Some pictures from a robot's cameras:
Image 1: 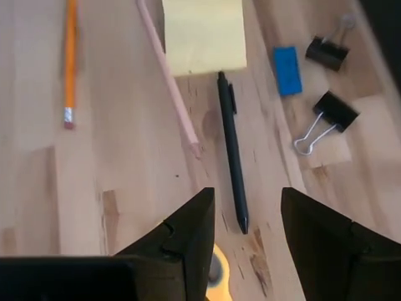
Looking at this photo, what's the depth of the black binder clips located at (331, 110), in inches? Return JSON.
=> {"answer_in": 8.4}
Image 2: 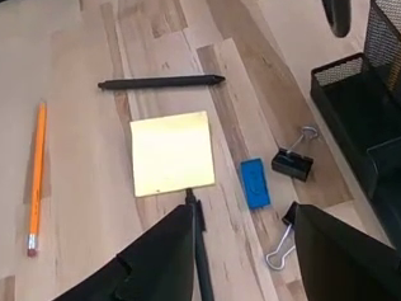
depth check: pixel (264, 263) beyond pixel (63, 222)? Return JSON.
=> {"answer": false}
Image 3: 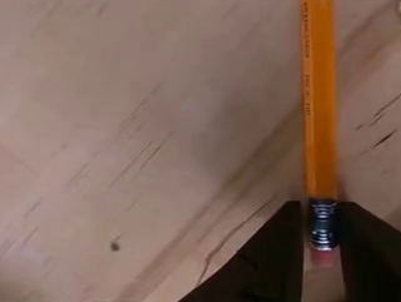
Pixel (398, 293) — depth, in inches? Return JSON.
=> {"answer_in": 2.3}
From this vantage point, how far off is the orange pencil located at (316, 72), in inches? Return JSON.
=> {"answer_in": 3.7}
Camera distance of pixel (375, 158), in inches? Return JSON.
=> {"answer_in": 3.9}
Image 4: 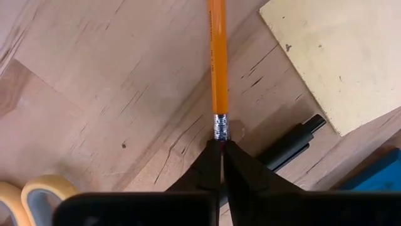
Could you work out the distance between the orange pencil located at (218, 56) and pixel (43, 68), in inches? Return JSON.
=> {"answer_in": 3.4}
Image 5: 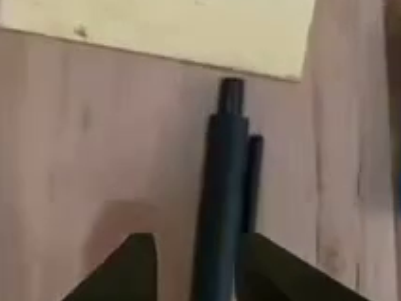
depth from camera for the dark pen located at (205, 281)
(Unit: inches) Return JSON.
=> {"answer_in": 5.6}
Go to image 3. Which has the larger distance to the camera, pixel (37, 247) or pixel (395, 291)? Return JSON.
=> {"answer": "pixel (37, 247)"}
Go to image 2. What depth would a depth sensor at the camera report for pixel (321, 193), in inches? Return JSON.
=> {"answer_in": 13.9}
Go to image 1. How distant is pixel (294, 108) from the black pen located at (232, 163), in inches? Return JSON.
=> {"answer_in": 2.9}
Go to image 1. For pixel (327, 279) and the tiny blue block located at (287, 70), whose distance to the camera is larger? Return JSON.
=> {"answer": "tiny blue block located at (287, 70)"}
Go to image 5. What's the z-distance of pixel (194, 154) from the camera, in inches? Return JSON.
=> {"answer_in": 5.9}
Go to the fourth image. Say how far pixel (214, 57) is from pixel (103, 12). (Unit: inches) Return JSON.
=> {"answer_in": 2.2}
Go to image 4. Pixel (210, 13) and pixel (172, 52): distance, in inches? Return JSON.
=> {"answer_in": 1.0}
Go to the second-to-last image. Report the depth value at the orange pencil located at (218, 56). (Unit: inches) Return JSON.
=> {"answer_in": 3.7}
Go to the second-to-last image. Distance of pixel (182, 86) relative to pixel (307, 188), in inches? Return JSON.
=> {"answer_in": 3.6}
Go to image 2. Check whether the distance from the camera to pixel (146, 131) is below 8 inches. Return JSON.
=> {"answer": false}
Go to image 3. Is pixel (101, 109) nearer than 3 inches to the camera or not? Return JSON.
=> {"answer": false}
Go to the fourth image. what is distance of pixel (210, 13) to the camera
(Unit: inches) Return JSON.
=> {"answer_in": 3.5}
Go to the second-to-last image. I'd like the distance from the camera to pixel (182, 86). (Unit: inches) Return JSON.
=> {"answer_in": 4.0}
